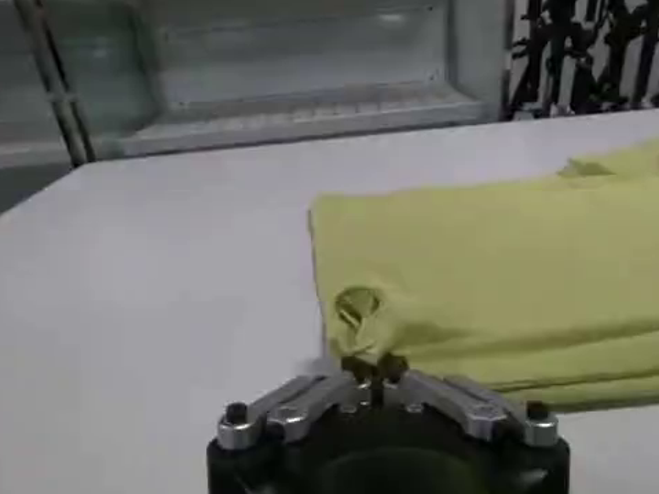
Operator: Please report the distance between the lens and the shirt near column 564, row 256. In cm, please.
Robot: Maybe 29.5 cm.
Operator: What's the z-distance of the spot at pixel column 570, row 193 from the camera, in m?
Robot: Approximately 0.399 m.
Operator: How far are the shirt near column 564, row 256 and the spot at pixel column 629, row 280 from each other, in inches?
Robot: 1.7 in
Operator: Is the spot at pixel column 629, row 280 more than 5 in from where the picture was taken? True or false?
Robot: true
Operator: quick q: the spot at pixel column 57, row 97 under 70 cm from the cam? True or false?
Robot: false
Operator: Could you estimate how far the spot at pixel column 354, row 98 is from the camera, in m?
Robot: The depth is 1.298 m.
